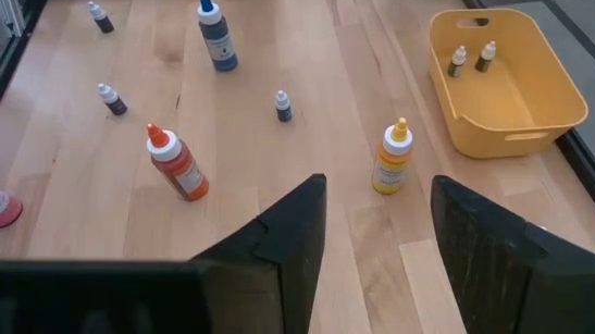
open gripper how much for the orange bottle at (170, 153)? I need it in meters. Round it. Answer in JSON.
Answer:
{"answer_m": 0.03}
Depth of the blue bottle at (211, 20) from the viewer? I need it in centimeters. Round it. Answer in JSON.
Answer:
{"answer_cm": 45}
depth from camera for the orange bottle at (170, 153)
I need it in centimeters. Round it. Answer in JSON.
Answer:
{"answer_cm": 33}
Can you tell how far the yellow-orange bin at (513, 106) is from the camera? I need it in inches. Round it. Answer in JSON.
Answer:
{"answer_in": 19}
